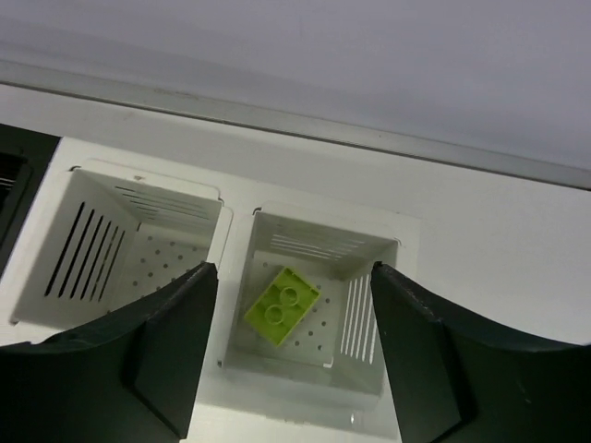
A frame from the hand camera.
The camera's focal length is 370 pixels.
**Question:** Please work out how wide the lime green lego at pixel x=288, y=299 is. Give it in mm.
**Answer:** 31 mm

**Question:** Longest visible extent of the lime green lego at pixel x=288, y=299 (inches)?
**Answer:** 1.9 in

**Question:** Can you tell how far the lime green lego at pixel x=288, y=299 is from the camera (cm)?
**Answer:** 25.4 cm

